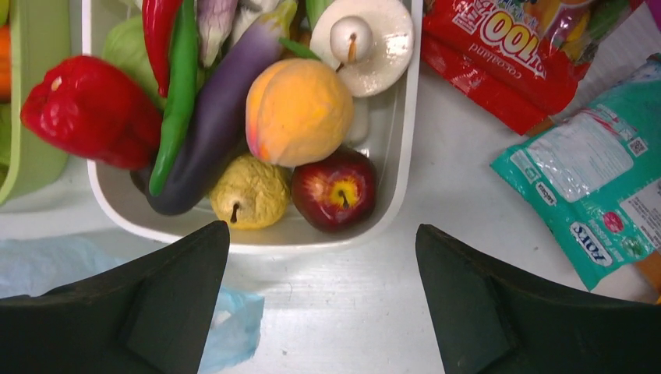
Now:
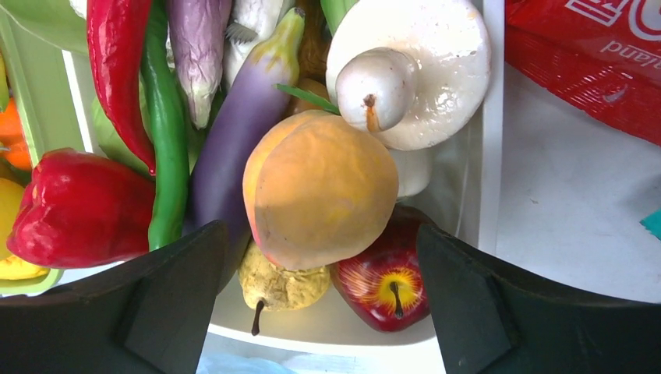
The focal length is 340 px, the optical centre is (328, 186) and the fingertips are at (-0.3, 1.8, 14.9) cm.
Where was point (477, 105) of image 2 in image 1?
[404, 69]
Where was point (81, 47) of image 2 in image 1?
out of view
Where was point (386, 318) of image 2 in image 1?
[333, 216]
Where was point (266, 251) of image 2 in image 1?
[263, 140]
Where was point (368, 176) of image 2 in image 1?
[340, 94]
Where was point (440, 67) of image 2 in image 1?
[385, 41]
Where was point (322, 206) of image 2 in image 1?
[312, 103]
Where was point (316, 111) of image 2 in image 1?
[304, 58]
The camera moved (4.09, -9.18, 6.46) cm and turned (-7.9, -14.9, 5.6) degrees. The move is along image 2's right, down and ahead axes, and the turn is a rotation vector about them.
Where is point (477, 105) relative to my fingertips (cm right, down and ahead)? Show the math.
In image 1: (404, 69)
Lens distortion: small
Without the rotation = (404, 69) rotated by (7.9, 14.9, -5.6) degrees = (497, -15)
Shift in y = -15 − 105 = -120 px
Pixels from centre = -15 − 186 = -201 px
Depth = (focal length × move down − pixels from centre × move ahead) / shift = (340 × (-9.18) − (-201) × 6.46) / (-120) = (-3121.2 − (-1298.46)) / (-120) = -1822.74 / (-120) = 15.2 cm
Right of the camera = (x − centre x) × depth / focal length = (477 − 328) × 15.2 / 340 = 6.7 cm
Down from the camera = (y − centre y) × depth / focal length = (105 − 186) × 15.2 / 340 = -3.6 cm
From the fingertips = (right, down, depth) − fingertips = (6.7, -3.6, 15.2) − (-0.3, 1.8, 14.9) = (7.0, -5.4, 0.3) cm
Between the fingers? no
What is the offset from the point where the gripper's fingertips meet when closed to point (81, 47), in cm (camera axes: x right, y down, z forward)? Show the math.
In image 1: out of view, so can't triangulate
Depth by eye ≈ 21.4 cm
Right of the camera ≈ -15.8 cm
Down from the camera ≈ -8.9 cm
From the fingertips = (right, down, depth) − fingertips = (-15.8, -8.9, 21.4) − (-0.3, 1.8, 14.9) = (-15.5, -10.7, 6.5) cm
Between the fingers? no
